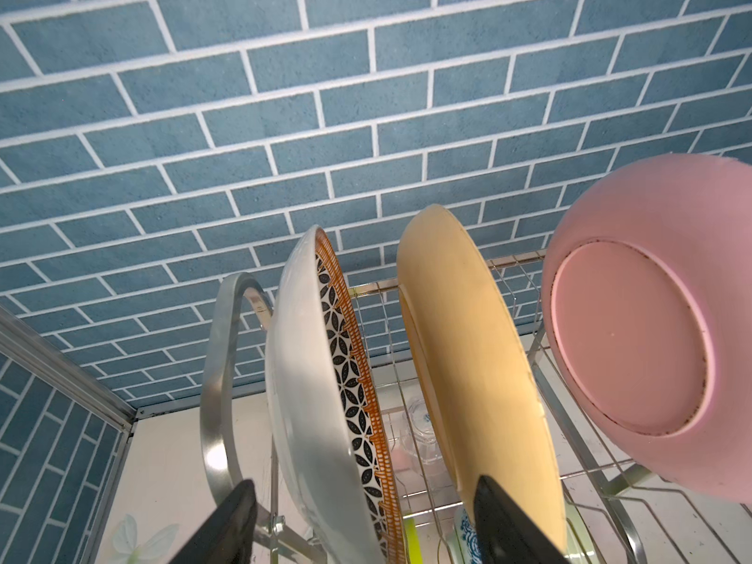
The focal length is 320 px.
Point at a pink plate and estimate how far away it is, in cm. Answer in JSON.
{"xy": [686, 341], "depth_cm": 16.6}
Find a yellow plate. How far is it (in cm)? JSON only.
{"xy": [470, 365], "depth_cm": 11.7}
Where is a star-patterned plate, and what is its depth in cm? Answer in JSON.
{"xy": [310, 391], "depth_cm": 11.6}
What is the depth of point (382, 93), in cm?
34.5
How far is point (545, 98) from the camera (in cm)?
37.8
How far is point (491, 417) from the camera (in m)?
0.11
